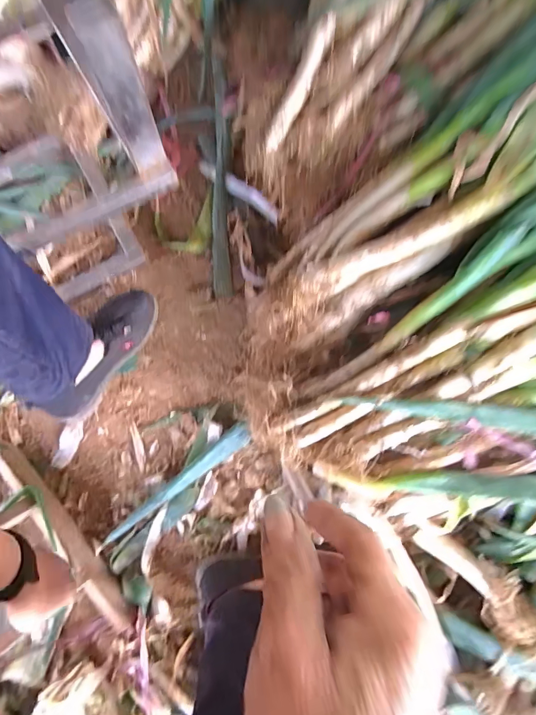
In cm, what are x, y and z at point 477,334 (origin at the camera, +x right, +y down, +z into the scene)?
(24.1, -2.7, 45.1)

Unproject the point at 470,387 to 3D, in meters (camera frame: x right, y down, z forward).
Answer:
(0.244, 0.036, 0.472)

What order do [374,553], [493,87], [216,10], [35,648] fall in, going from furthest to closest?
1. [216,10]
2. [35,648]
3. [493,87]
4. [374,553]

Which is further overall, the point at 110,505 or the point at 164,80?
the point at 164,80

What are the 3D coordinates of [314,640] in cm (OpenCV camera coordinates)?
(1.6, 10.0, 13.9)

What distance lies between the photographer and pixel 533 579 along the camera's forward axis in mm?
510

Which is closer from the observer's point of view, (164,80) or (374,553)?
(374,553)

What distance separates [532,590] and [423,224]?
507mm

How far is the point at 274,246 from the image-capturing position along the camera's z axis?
67.8 centimetres

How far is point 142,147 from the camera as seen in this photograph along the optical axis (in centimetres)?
45.6

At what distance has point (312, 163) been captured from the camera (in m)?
0.55

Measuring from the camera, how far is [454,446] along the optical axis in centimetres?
51.8

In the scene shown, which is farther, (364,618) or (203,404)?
(203,404)

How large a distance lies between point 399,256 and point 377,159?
15.4 cm

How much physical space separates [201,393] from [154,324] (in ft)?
0.46

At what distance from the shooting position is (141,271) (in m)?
0.67

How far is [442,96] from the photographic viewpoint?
510 mm

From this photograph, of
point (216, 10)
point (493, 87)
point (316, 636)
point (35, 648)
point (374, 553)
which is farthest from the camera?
point (216, 10)

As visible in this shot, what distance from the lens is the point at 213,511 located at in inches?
23.22

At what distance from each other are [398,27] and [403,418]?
49.2 centimetres

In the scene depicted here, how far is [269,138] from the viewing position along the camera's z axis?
52.3cm

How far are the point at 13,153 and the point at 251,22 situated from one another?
46.4 cm

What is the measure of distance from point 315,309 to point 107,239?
390 millimetres
